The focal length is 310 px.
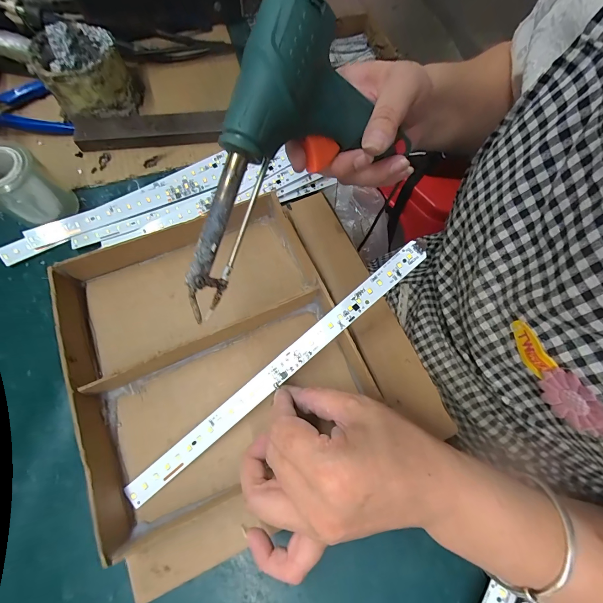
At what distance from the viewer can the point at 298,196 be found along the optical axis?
0.320 meters

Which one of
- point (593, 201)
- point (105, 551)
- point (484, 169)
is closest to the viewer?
point (593, 201)

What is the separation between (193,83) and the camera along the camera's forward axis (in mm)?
399

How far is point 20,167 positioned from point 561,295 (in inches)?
15.36

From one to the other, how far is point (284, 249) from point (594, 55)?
0.770ft

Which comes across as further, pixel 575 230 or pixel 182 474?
pixel 182 474

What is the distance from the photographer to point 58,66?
305mm

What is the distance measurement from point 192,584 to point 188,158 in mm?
372

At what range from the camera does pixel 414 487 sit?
0.163 meters

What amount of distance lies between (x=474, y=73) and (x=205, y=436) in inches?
15.68

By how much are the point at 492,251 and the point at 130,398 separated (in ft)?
0.965

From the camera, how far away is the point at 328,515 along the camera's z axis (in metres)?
0.151

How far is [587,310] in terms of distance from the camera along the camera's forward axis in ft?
0.502

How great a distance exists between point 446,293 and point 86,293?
0.327 metres

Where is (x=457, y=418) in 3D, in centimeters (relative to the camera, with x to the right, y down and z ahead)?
(15.0, 11.3, 29.6)

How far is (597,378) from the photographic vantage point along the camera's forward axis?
159 mm

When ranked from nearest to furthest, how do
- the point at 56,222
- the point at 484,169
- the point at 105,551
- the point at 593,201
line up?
the point at 593,201 → the point at 105,551 → the point at 484,169 → the point at 56,222

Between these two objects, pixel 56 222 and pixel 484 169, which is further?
pixel 56 222

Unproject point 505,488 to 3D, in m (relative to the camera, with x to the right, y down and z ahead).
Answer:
(0.113, 0.103, 0.170)

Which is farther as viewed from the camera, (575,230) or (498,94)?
(498,94)

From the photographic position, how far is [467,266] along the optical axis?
0.242 metres

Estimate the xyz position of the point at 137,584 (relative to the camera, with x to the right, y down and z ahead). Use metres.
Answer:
(-0.110, 0.190, 0.206)

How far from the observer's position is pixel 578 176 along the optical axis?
16.4cm
